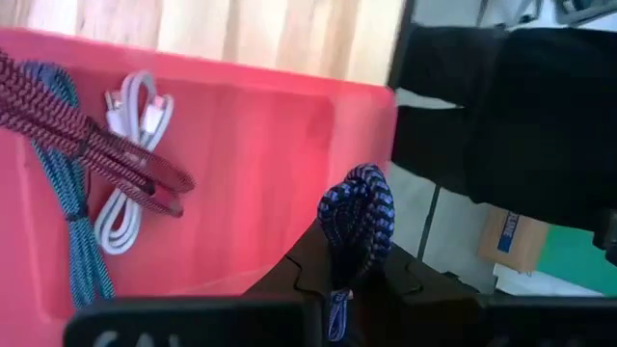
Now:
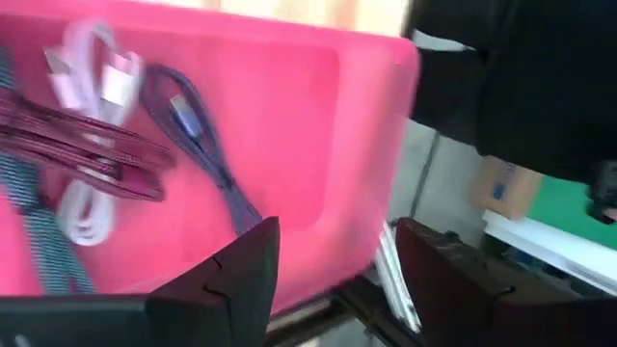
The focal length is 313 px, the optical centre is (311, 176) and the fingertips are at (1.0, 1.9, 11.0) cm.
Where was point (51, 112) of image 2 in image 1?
[109, 134]
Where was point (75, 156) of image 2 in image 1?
[121, 169]
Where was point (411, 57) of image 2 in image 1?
[390, 102]
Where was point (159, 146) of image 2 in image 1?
[181, 171]
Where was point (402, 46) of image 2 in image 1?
[386, 94]
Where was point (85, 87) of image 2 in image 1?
[131, 121]
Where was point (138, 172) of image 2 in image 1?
[164, 189]
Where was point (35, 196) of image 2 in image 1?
[81, 205]
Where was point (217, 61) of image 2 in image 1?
[231, 107]
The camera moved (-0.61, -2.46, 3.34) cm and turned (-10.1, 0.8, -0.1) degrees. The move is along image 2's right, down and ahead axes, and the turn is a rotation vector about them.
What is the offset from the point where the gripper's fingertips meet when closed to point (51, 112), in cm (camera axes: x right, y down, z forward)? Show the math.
Match in image 1: (109, 134)
Lens distortion: small
Corrected for the turn = (109, 134) rotated by (10.1, -0.8, 0.1) degrees = (94, 75)
Shift in x = 94 - 51 = 43 px
Pixels from centre = 94 - 311 = -217 px
Depth = (focal length * move right - pixels from centre * move ahead) / shift = (313 * (-0.61) - (-217) * 3.34) / 43 = (-190.93 - (-724.78)) / 43 = 533.85 / 43 = 12.4 cm
Right of the camera: about -10.5 cm
Down from the camera: about -2.6 cm
Offset = (right, down, depth) - fingertips = (-10.5, -2.6, 12.4) - (1.0, 1.9, 11.0) = (-11.5, -4.5, 1.4) cm
Would the fingertips close on that exact spot? no
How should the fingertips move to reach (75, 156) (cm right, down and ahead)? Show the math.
Match in image 1: (121, 169)
Lens distortion: small
Corrected for the turn = (121, 169) rotated by (10.1, -0.8, 0.1) degrees = (111, 112)
Shift in y = 112 - 156 = -44 px
Pixels from centre = 112 - 176 = -64 px
Depth = (focal length * move down - pixels from centre * move ahead) / shift = (313 * (-2.46) - (-64) * 3.34) / (-44) = (-769.98 - (-213.76)) / (-44) = -556.22 / (-44) = 12.6 cm
Right of the camera = (x - centre x) * depth / focal length = (75 - 311) * 12.6 / 313 = -9.5 cm
Down from the camera = (y - centre y) * depth / focal length = (156 - 176) * 12.6 / 313 = -0.8 cm
Offset = (right, down, depth) - fingertips = (-9.5, -0.8, 12.6) - (1.0, 1.9, 11.0) = (-10.5, -2.7, 1.6) cm
Would the fingertips close on that exact spot? no
